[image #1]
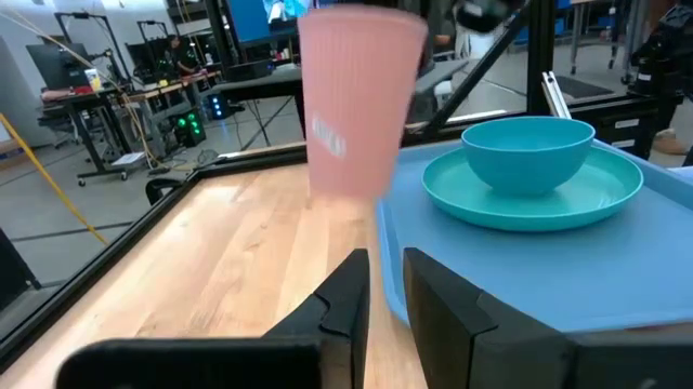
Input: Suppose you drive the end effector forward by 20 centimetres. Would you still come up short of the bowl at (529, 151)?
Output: yes
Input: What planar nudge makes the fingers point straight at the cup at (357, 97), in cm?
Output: left: 0.6 centimetres, up: 4.1 centimetres
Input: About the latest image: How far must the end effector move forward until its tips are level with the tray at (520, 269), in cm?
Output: approximately 19.6 centimetres
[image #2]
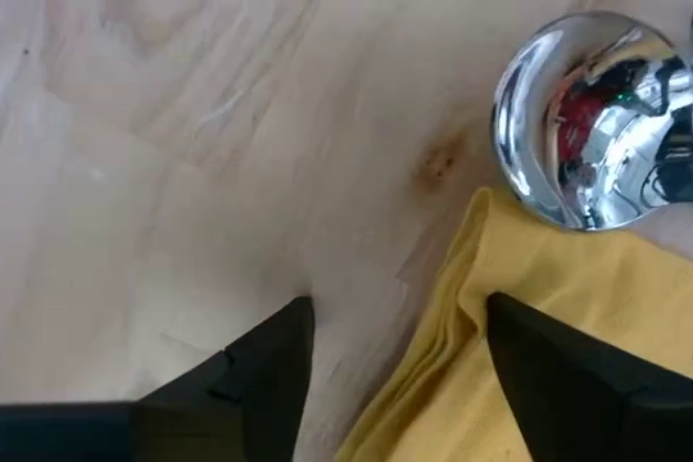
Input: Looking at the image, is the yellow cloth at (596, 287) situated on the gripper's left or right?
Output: right
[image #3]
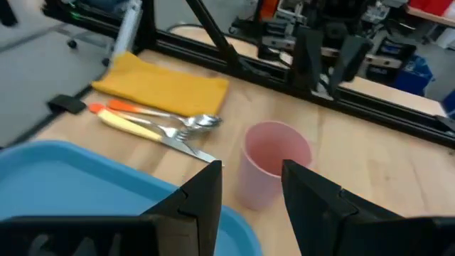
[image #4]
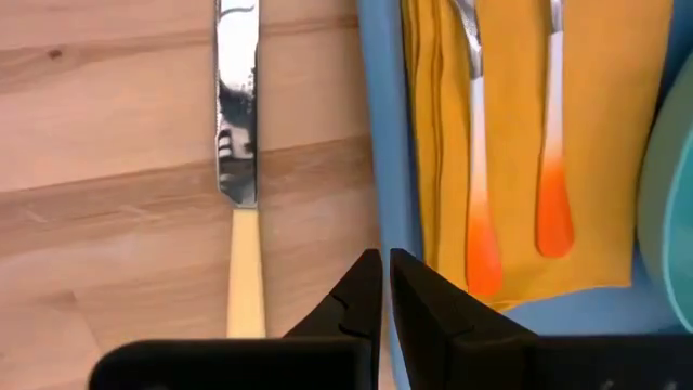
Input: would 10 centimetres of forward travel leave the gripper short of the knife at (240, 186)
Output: no
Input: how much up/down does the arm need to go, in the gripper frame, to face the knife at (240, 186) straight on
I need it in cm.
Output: up: 1.0 centimetres
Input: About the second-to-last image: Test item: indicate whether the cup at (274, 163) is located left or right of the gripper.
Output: right
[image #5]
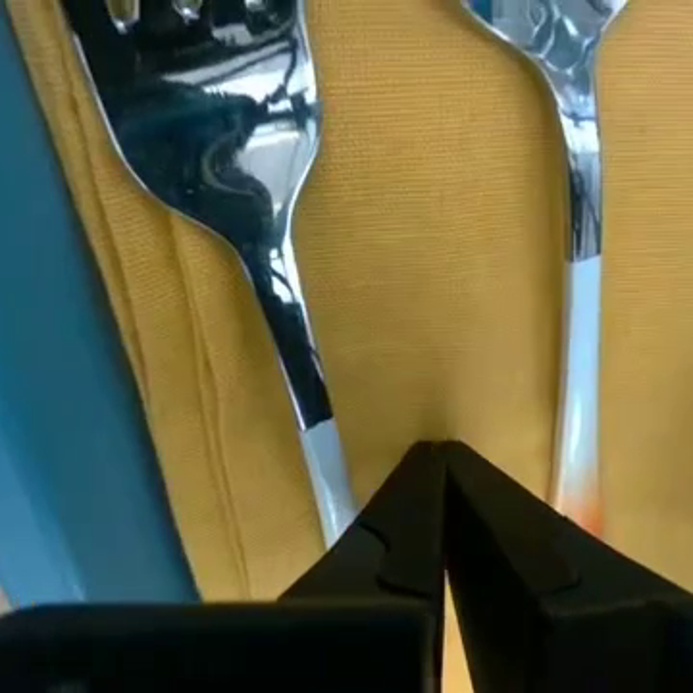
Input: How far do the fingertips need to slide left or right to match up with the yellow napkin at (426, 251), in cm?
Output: left: 0.2 centimetres
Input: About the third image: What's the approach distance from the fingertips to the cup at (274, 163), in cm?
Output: approximately 17.5 centimetres
